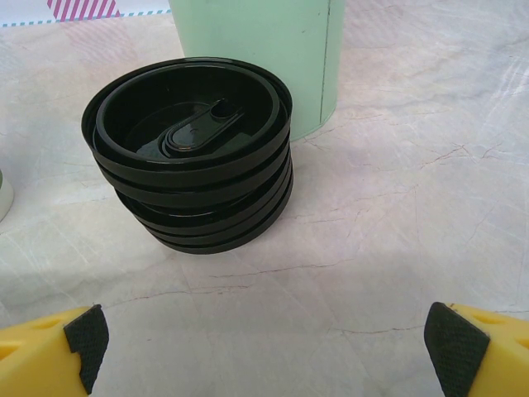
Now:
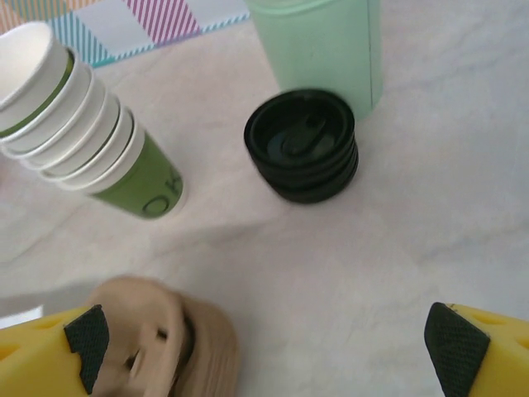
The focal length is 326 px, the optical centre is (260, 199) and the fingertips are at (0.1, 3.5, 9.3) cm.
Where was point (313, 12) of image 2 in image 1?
out of view
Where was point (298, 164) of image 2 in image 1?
[183, 161]
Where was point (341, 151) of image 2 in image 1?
[264, 151]
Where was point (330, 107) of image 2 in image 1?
[255, 87]
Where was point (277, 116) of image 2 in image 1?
[163, 94]
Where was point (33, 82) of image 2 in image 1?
out of view
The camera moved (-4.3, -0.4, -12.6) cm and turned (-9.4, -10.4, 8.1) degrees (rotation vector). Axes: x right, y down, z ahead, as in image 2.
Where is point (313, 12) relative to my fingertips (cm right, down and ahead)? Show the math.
Same point in image 1: out of view, so can't triangulate
Estimated depth: about 22.7 cm
Right of the camera = (x - centre x) * depth / focal length = (313 - 260) * 22.7 / 326 = 3.7 cm
Down from the camera = (y - centre y) * depth / focal length = (12 - 199) * 22.7 / 326 = -13.0 cm
Offset = (right, down, depth) - fingertips = (3.7, -13.0, 22.7) - (0.1, 3.5, 9.3) = (3.6, -16.5, 13.4) cm
Between the fingers? no
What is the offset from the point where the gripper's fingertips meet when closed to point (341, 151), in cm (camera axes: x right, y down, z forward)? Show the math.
Same point in image 1: (264, 151)
Lens distortion: small
Corrected for the turn = (264, 151) rotated by (9.4, 10.4, -8.1) degrees = (314, 89)
Parallax in y = 89 - 151 = -62 px
Pixels from centre = 89 - 199 = -110 px
Depth = (focal length * move down - pixels from centre * move ahead) / parallax = (326 * (-0.4) - (-110) * (-12.6)) / (-62) = (-130.4 - 1386) / (-62) = -1516.4 / (-62) = 24.5 cm
Right of the camera = (x - centre x) * depth / focal length = (341 - 260) * 24.5 / 326 = 6.1 cm
Down from the camera = (y - centre y) * depth / focal length = (151 - 199) * 24.5 / 326 = -3.6 cm
Offset = (right, down, depth) - fingertips = (6.1, -3.6, 24.5) - (0.1, 3.5, 9.3) = (6.0, -7.1, 15.2) cm
Between the fingers? no
